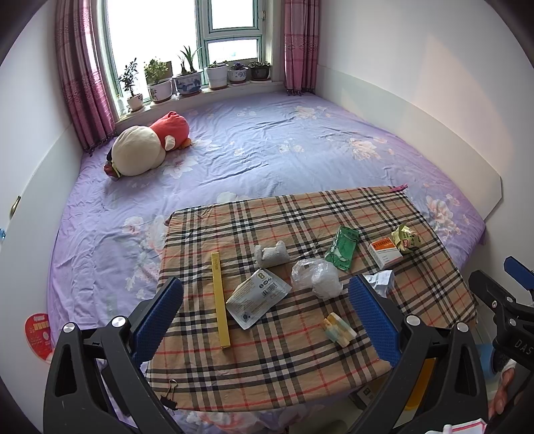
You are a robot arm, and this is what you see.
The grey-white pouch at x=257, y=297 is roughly 0.055 metres across.
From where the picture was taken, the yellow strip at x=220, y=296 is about 0.275 metres away.
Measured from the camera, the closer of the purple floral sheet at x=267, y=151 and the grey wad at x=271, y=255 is the grey wad.
